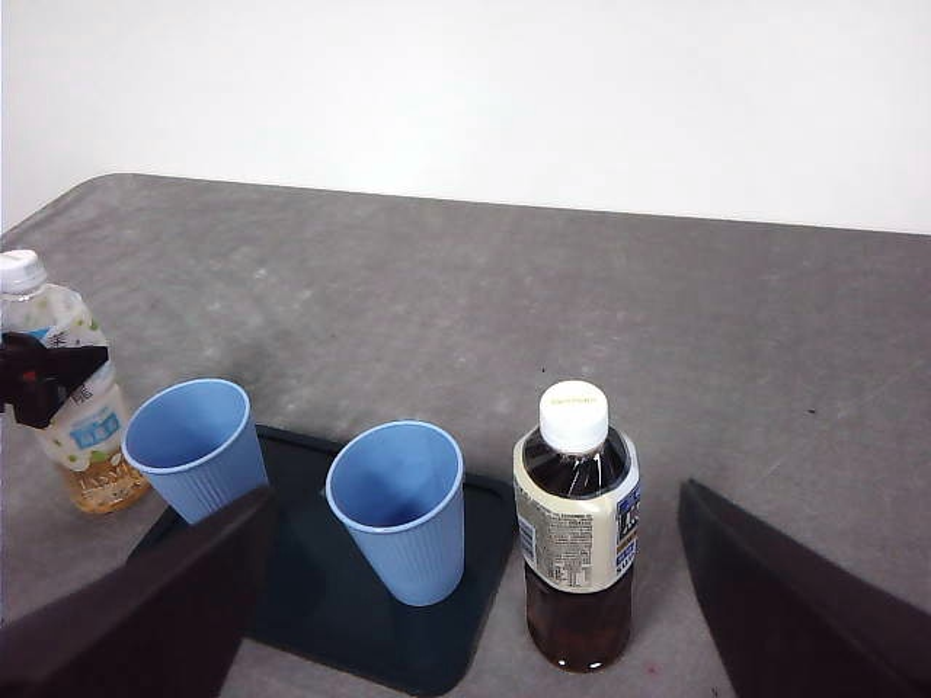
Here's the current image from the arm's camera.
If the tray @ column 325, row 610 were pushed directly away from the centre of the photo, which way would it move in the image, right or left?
left
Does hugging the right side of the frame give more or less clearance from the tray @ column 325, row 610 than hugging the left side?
more
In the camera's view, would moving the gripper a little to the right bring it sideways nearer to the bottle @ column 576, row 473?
yes
